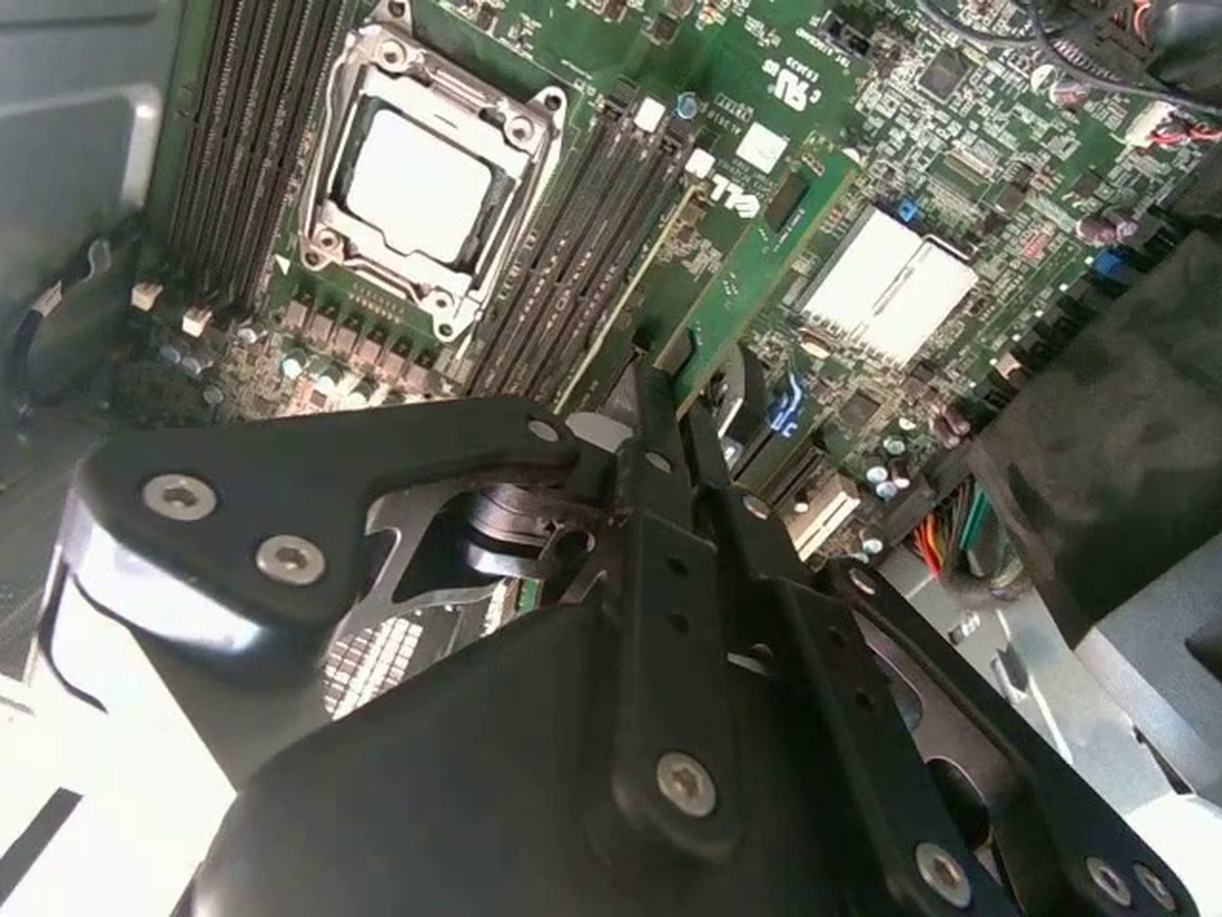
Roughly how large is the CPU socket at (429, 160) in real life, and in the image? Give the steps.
Physical size ≈ 8.1 cm
Opposite edges: (383, 286), (462, 71)
Size in the image = √((462 - 383)² + (286 - 71)²) = 229 px
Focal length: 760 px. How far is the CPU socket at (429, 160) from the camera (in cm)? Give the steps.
Depth = focal length × physical size / size in the image = 760 × 8.1 / 229 = 26.9 cm
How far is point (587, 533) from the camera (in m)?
0.119
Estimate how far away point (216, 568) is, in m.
0.069
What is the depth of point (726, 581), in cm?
11.7
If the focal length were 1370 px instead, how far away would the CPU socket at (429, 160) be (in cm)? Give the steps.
Depth = focal length × physical size / size in the image = 1370 × 8.1 / 229 = 48.5 cm
